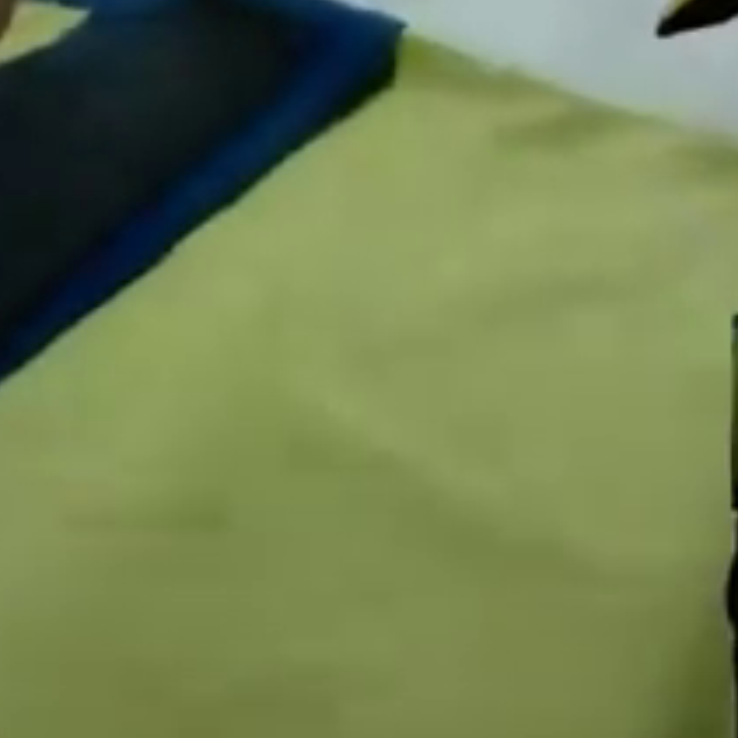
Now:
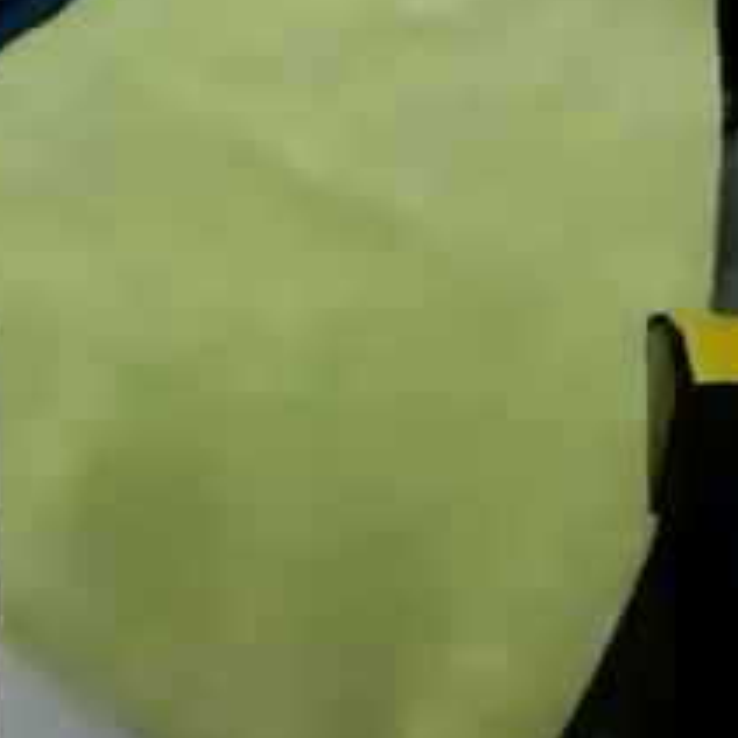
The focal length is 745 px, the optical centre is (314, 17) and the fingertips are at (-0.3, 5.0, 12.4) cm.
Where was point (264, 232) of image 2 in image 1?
[409, 570]
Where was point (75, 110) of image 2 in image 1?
[182, 406]
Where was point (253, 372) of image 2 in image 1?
[361, 702]
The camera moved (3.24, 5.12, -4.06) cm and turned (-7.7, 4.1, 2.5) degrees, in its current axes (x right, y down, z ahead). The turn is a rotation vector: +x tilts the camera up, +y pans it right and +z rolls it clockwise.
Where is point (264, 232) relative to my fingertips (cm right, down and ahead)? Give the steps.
In image 1: (409, 570)
Lens distortion: too large to triangulate
Depth ~ 19.9 cm
Right of the camera ~ -1.4 cm
Down from the camera ~ 5.9 cm
From the fingertips = (right, down, depth) - fingertips = (-1.4, 5.9, 19.9) - (-0.3, 5.0, 12.4) = (-1.1, 0.9, 7.5) cm
Is that point where the fingertips would close? no
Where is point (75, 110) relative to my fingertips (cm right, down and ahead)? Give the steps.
In image 1: (182, 406)
Lens distortion: too large to triangulate
Depth ~ 22.8 cm
Right of the camera ~ -7.7 cm
Down from the camera ~ 3.0 cm
From the fingertips = (right, down, depth) - fingertips = (-7.7, 3.0, 22.8) - (-0.3, 5.0, 12.4) = (-7.4, -2.0, 10.4) cm
Is that point where the fingertips would close? no
